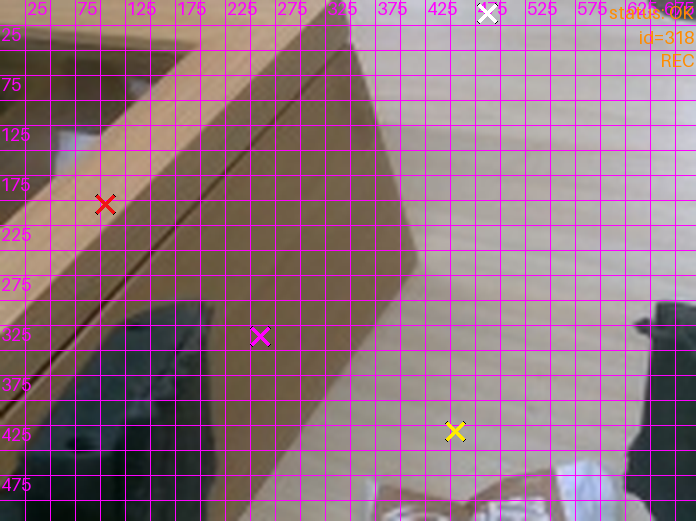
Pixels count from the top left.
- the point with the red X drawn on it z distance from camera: 16.2 centimetres
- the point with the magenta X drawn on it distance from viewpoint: 19.8 centimetres
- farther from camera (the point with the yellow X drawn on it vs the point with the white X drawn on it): the point with the white X drawn on it
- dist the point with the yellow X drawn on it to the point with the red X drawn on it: 10.0 centimetres
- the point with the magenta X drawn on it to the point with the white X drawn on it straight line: 19.8 centimetres
